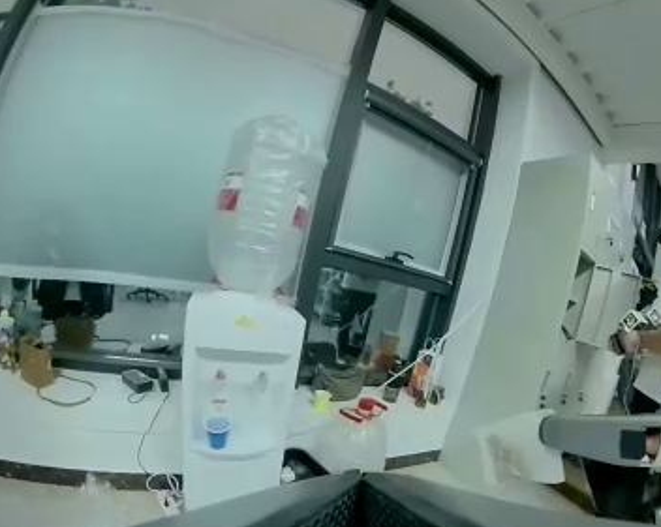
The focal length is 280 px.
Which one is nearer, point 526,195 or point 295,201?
point 295,201

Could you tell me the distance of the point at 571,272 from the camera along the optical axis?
1081 millimetres

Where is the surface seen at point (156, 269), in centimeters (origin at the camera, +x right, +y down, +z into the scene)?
(-76.3, -0.5, 118.1)

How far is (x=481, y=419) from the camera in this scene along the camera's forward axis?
49.47 inches

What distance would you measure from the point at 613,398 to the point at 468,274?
1.784 m

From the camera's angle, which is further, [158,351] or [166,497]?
[158,351]

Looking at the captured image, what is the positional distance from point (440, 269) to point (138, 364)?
69.02 inches

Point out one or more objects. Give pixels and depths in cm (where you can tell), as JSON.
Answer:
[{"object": "white water dispenser", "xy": [245, 391]}, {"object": "small blue cup", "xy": [216, 430], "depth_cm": 64.2}]

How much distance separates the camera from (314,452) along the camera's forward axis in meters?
1.024

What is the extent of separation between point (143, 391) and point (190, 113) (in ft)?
3.872

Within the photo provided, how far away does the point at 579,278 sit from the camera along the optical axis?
3.854 ft

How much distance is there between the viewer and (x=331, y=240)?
1.404 metres

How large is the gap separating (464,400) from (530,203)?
1.184 m

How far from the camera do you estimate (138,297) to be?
1.349 metres

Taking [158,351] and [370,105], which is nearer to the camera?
[158,351]

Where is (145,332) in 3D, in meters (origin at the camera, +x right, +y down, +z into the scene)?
(-1.002, 0.324, 1.369)

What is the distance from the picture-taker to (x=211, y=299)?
71.3 centimetres

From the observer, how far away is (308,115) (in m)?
1.397
